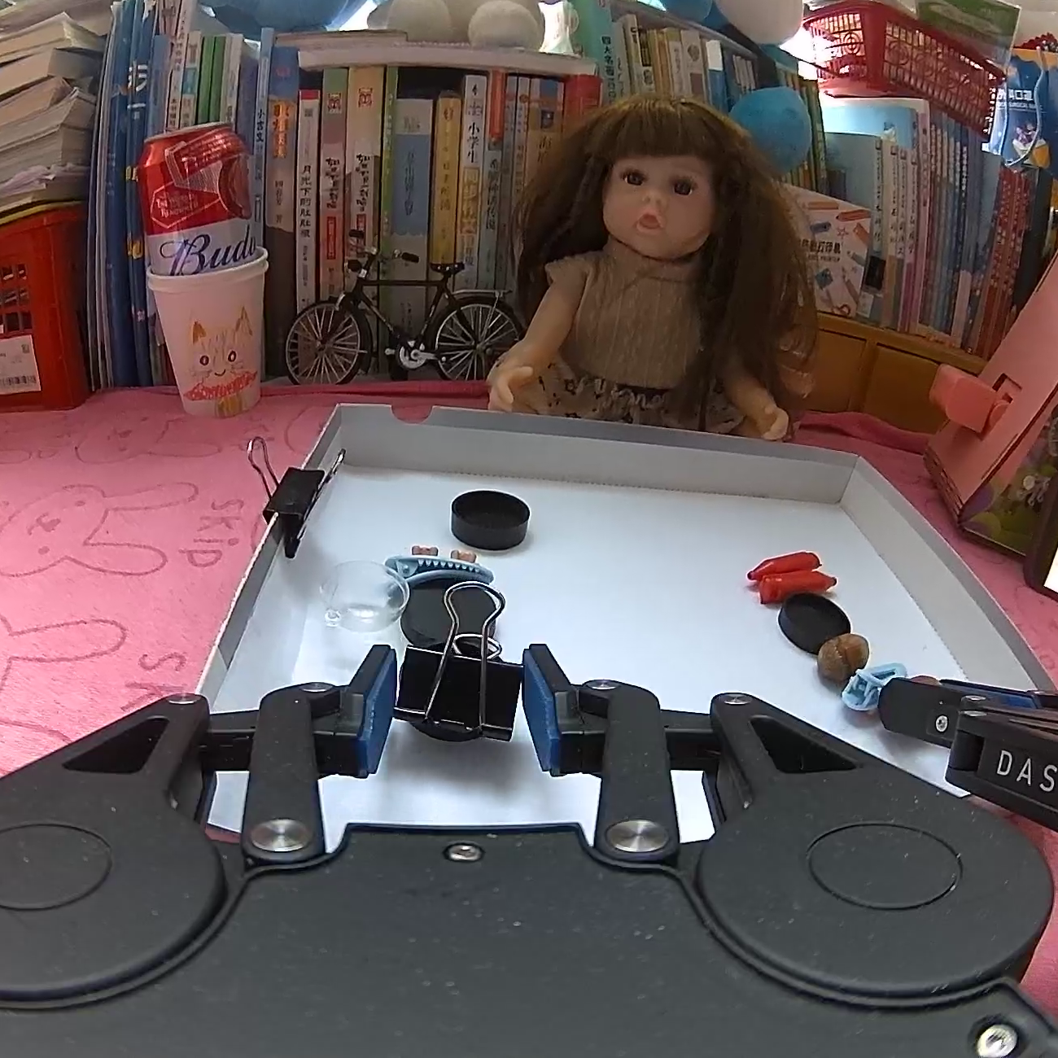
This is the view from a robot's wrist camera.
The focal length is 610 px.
<question>Suppose you stand behind the camera facing the same way. Which shoulder, left or right, is the white shallow tray seen at (x=850, y=477) farther from?</question>
<answer>left</answer>
<question>To grab the white shallow tray seen at (x=850, y=477), should the gripper move toward the left or right side of the image?</question>
<answer>right</answer>
